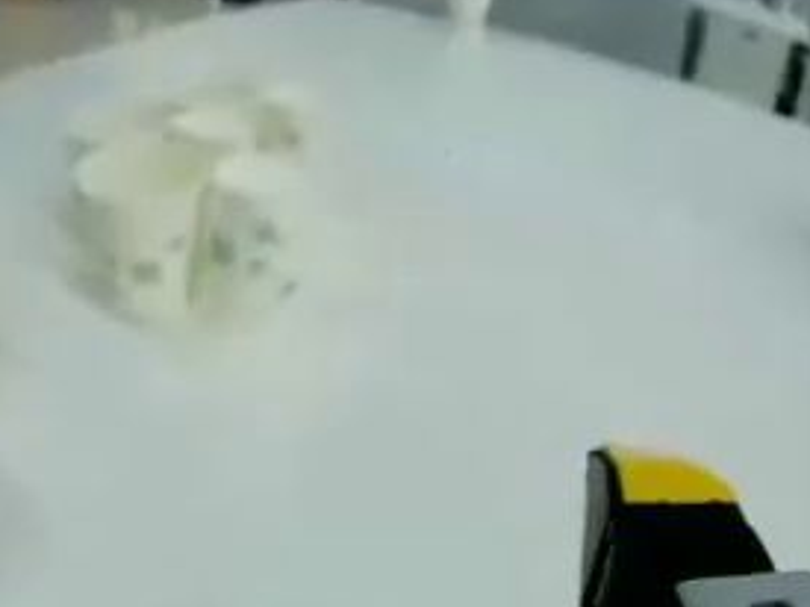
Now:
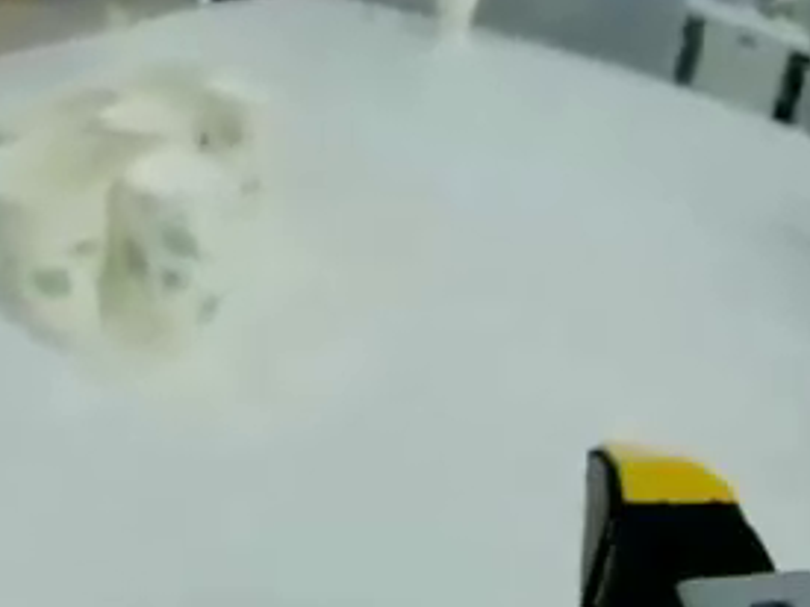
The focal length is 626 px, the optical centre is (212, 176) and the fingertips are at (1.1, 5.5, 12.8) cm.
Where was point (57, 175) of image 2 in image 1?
[149, 178]
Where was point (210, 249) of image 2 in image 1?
[288, 240]
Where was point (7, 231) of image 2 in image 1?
[102, 230]
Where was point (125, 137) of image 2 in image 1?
[202, 143]
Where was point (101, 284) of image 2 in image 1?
[189, 273]
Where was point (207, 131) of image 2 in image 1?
[266, 135]
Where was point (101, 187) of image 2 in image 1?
[192, 188]
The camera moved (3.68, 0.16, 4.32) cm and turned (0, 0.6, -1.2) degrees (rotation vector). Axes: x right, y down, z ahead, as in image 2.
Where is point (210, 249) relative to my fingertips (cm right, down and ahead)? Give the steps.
Match in image 1: (288, 240)
Lens distortion: small
Without the rotation = (288, 240) rotated by (0, -0.6, 1.2) degrees = (280, 241)
Parallax in x = 280 - 210 = 70 px
Pixels from centre = 280 - 212 = 68 px
Depth = (focal length * move right - pixels from centre * move ahead) / parallax = (626 * 3.68 - 68 * 4.32) / 70 = (2303.68 - 293.76) / 70 = 2009.92 / 70 = 28.7 cm
Right of the camera = (x - centre x) * depth / focal length = (210 - 212) * 28.7 / 626 = -0.1 cm
Down from the camera = (y - centre y) * depth / focal length = (249 - 176) * 28.7 / 626 = 3.3 cm
Offset = (right, down, depth) - fingertips = (-0.1, 3.3, 28.7) - (1.1, 5.5, 12.8) = (-1.2, -2.2, 15.9) cm
Between the fingers? no
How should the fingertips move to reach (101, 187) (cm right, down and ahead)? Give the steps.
Match in image 1: (192, 188)
Lens distortion: small
Without the rotation = (192, 188) rotated by (0, -0.6, 1.2) degrees = (185, 188)
Parallax in x = 185 - 101 = 84 px
Pixels from centre = 185 - 212 = -27 px
Depth = (focal length * move right - pixels from centre * move ahead) / parallax = (626 * 3.68 - (-27) * 4.32) / 84 = (2303.68 - (-116.64)) / 84 = 2420.32 / 84 = 28.8 cm
Right of the camera = (x - centre x) * depth / focal length = (101 - 212) * 28.8 / 626 = -5.1 cm
Down from the camera = (y - centre y) * depth / focal length = (187 - 176) * 28.8 / 626 = 0.5 cm
Offset = (right, down, depth) - fingertips = (-5.1, 0.5, 28.8) - (1.1, 5.5, 12.8) = (-6.2, -5.0, 16.0) cm
Between the fingers? no
